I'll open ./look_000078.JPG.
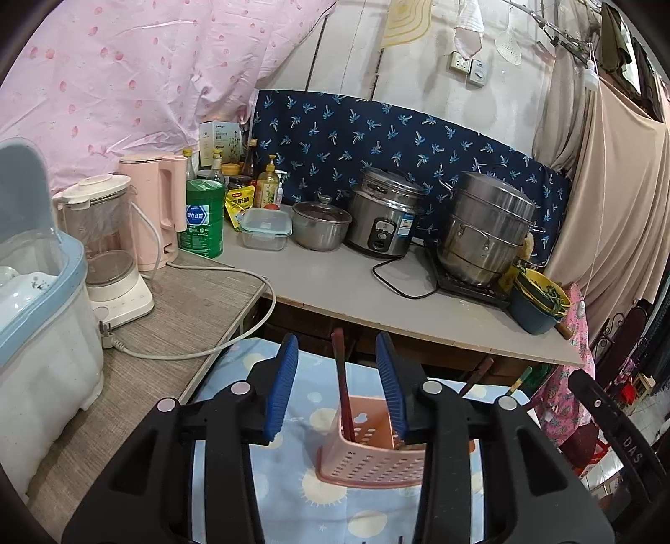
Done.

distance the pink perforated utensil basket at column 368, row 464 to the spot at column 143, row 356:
33.5 cm
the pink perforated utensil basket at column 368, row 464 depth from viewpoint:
22.1 cm
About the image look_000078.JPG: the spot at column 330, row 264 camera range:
72.8 cm
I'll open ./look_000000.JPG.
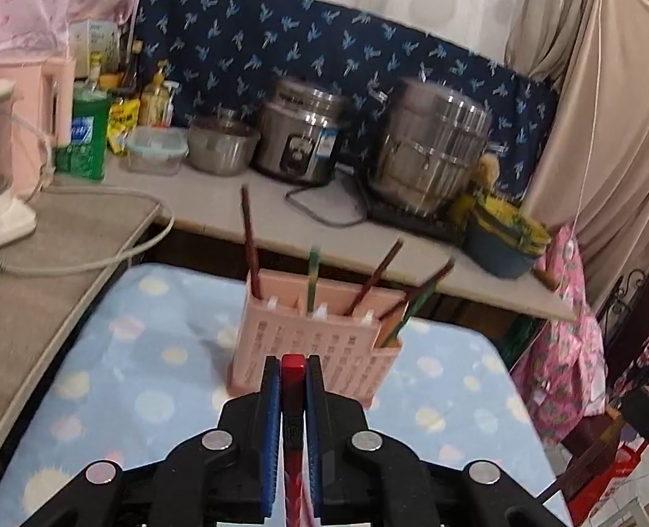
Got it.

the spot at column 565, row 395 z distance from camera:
96.2 cm
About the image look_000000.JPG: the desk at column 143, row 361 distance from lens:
41.7 cm
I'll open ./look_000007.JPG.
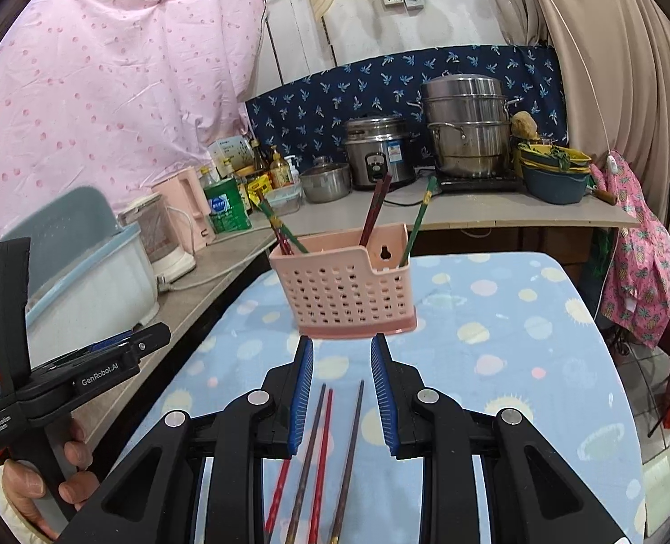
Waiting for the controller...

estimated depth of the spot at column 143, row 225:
58.4 cm
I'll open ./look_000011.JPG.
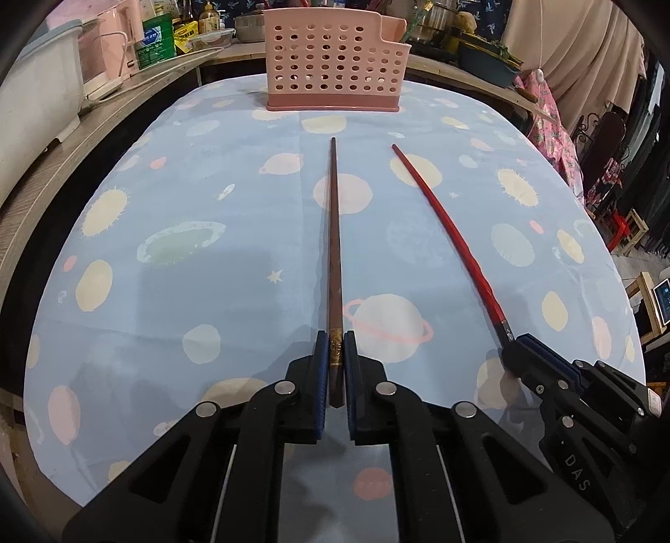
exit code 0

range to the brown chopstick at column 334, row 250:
16.1 cm
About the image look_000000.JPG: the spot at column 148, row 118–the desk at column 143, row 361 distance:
77.0 cm
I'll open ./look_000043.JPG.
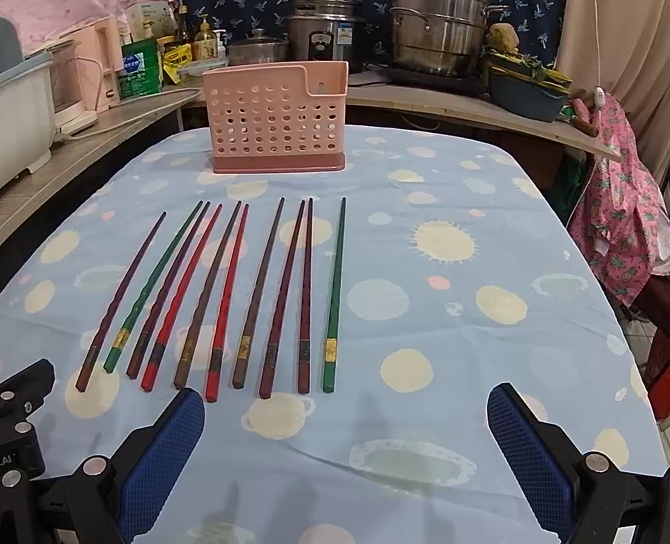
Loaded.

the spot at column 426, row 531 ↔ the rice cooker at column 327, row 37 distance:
108.4 cm
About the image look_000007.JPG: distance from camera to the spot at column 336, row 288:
37.2 cm
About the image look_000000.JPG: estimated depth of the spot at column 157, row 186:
74.8 cm
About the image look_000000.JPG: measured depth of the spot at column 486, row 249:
90.0 cm
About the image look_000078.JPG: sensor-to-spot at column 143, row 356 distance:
28.3 cm
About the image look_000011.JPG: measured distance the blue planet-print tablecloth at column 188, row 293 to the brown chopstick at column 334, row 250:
9.6 cm
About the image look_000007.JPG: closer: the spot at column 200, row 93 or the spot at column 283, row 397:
the spot at column 283, row 397
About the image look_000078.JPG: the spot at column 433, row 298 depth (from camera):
69.7 cm
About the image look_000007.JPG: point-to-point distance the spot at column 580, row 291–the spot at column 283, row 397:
107.4 cm
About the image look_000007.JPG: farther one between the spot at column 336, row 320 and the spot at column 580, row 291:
the spot at column 580, row 291
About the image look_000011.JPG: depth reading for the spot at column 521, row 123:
65.9 cm
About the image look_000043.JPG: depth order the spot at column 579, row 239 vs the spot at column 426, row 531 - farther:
the spot at column 579, row 239
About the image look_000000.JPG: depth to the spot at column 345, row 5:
96.1 cm
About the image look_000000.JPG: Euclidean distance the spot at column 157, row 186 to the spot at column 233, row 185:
18.9 cm
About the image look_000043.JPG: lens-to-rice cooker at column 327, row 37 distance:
84.9 cm
